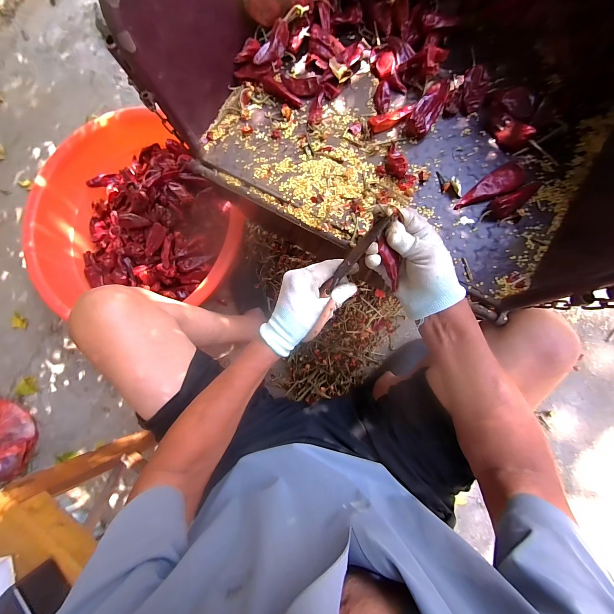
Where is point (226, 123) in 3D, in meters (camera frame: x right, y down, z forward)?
(-0.132, -0.304, 0.440)

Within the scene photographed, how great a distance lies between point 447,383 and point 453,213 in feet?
0.767

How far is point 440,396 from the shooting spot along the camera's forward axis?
0.367m

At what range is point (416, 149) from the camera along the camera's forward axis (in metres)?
0.400

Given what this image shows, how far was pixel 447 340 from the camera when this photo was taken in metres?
0.312

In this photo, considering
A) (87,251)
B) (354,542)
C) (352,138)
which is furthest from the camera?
(87,251)

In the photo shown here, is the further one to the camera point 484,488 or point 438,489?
point 438,489

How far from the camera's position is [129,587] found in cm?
18.9

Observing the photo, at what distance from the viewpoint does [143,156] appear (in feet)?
2.543

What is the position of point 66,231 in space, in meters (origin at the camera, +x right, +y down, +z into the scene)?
(-0.678, -0.213, 0.750)

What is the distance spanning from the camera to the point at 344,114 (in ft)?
1.375

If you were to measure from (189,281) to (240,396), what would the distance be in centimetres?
44.6

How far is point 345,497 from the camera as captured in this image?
0.951ft

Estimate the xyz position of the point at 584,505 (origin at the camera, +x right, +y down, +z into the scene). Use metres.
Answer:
(0.663, 0.474, 0.636)

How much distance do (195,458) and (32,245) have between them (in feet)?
2.508

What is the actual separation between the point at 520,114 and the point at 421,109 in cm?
13.0

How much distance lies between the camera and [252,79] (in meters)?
0.433

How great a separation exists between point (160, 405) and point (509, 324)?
494mm

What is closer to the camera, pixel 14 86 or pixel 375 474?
pixel 375 474

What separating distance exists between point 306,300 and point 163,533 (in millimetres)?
258

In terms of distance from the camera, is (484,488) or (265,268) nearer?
(484,488)

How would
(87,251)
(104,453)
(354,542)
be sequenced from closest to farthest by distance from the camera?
(354,542), (104,453), (87,251)

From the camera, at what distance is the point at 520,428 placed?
29.1 centimetres
